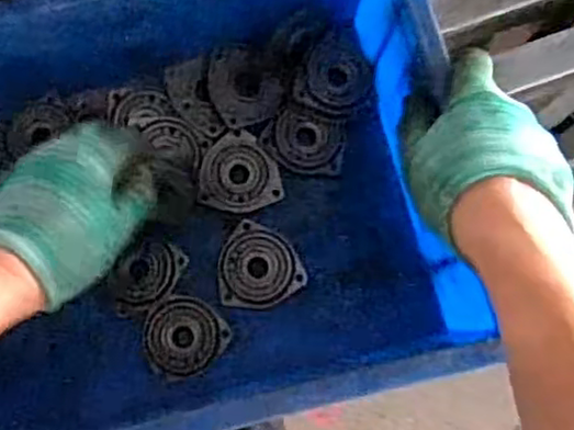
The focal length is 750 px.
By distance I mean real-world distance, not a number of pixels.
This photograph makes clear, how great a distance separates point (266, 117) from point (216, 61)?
5.9 cm

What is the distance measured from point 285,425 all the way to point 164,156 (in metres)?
0.843

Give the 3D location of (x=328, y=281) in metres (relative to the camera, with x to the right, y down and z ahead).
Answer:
(0.031, 0.050, 0.577)

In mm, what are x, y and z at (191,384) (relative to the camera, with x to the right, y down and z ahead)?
(-72, 126, 559)

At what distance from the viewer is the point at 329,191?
59.0 cm

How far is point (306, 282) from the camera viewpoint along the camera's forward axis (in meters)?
0.579

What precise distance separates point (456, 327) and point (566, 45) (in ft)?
0.863

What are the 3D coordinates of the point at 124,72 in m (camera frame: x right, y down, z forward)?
(-0.130, -0.113, 0.581)

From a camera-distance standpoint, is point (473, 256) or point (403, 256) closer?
point (473, 256)

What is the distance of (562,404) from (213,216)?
0.990 ft

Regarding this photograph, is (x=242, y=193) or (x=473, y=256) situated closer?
(x=473, y=256)

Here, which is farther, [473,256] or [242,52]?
[242,52]

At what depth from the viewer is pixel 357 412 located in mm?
1324

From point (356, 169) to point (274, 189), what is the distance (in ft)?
0.215

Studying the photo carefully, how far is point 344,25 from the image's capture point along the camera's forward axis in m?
0.574

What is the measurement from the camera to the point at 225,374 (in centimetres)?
56.1

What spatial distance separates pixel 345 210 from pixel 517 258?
212 millimetres

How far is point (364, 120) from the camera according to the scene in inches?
23.25

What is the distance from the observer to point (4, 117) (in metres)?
0.577

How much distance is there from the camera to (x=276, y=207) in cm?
59.0

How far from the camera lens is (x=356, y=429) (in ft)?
4.345
